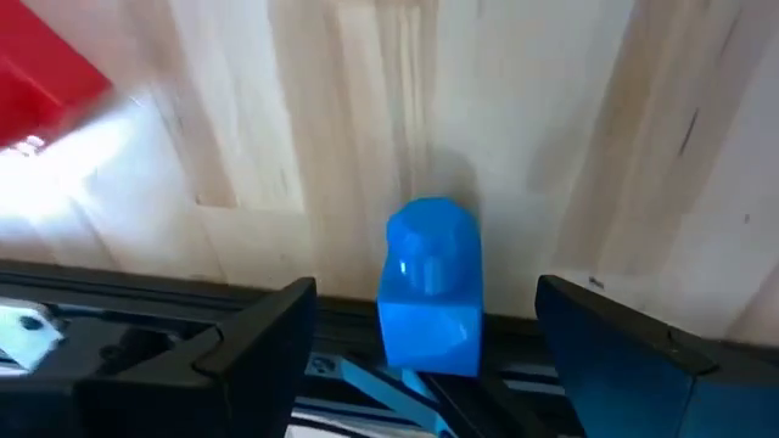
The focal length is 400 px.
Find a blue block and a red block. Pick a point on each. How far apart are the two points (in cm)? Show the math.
Blue block: at (431, 303), depth ≈ 11.5 cm
Red block: at (52, 84), depth ≈ 11.0 cm
Difference in the image plane ≈ 12.4 cm
Depth difference = 11.5 − 11.0 = 0.5 cm
Total distance = √(difference in the image plane² + depth difference²) = √(12.4² + 0.5²) = 12.4 cm
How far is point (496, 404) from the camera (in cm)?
12.8
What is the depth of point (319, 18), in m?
0.100
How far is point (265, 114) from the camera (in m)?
0.120
